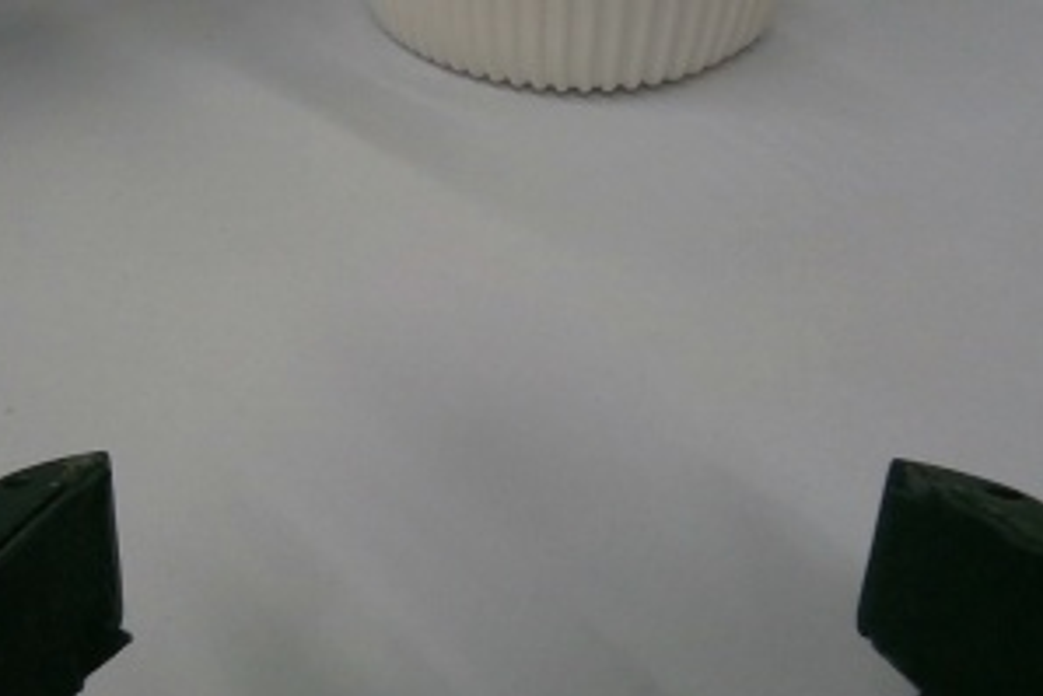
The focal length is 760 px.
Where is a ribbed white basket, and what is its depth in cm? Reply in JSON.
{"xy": [565, 43], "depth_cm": 22.1}
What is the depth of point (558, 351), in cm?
17.0
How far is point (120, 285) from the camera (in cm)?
20.0
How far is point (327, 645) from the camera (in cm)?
13.2
